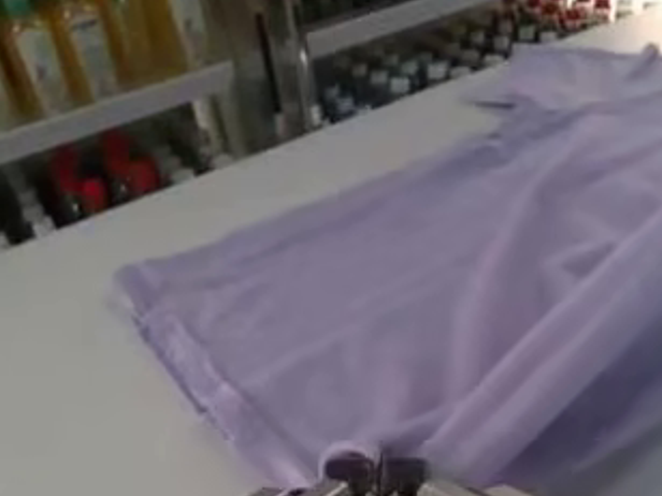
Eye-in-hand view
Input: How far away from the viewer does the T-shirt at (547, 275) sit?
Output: Roughly 39.6cm.
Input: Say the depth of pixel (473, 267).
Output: Roughly 41.5cm.
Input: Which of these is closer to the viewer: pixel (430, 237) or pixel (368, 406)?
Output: Pixel (368, 406).
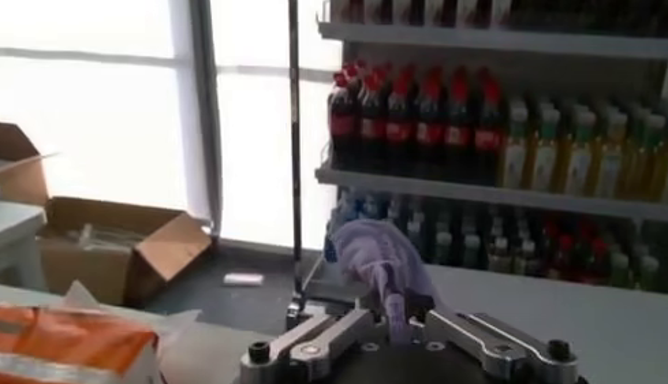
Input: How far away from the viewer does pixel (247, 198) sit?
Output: Roughly 206.3cm.
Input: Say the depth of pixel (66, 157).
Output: Roughly 225.5cm.
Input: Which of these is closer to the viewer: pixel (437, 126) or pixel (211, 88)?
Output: Pixel (437, 126).
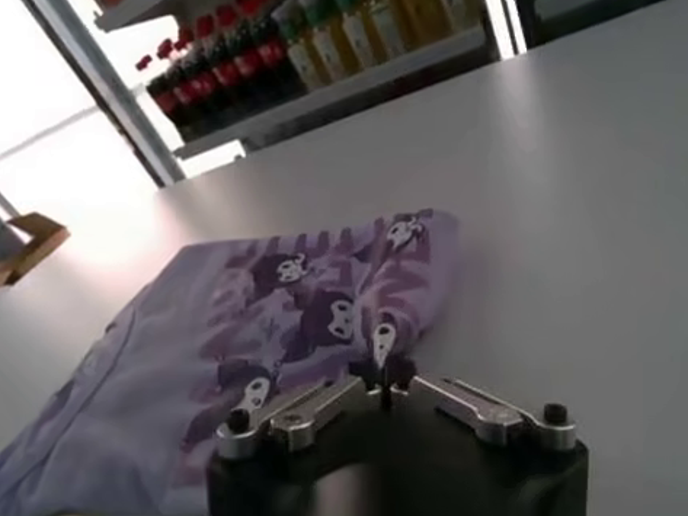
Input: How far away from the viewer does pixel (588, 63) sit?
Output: Roughly 42.4cm.
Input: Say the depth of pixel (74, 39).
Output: Roughly 201.5cm.
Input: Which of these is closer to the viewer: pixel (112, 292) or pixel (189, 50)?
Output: Pixel (112, 292).
